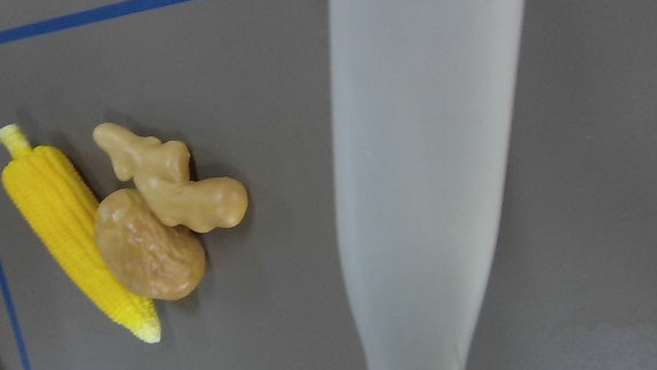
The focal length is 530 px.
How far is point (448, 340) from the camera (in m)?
0.131
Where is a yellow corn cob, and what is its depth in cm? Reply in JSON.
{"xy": [41, 181], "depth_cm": 41.0}
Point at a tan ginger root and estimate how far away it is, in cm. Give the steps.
Pixel: (207, 204)
Edge pixels: (147, 204), (187, 147)
Size in the image = sqrt((187 - 147)^2 + (204 - 147)^2) = 70 px
Physical size ≈ 4.9 cm
Depth = focal length * physical size / size in the image = 530 * 4.9 / 70 = 37.1 cm
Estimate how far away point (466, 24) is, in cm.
12.7
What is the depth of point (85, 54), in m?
0.417
